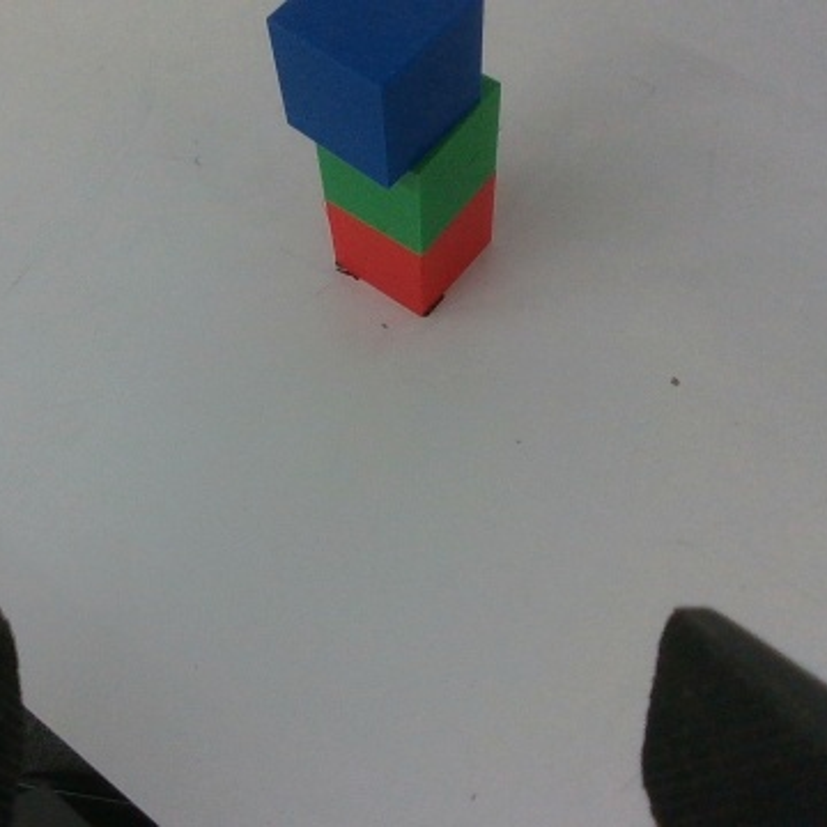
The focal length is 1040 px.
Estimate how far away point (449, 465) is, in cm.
42.8
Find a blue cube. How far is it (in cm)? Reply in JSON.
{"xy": [375, 56], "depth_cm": 32.9}
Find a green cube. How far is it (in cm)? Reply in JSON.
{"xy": [410, 207], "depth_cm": 39.0}
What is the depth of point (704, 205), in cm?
45.8
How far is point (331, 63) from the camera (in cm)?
33.4
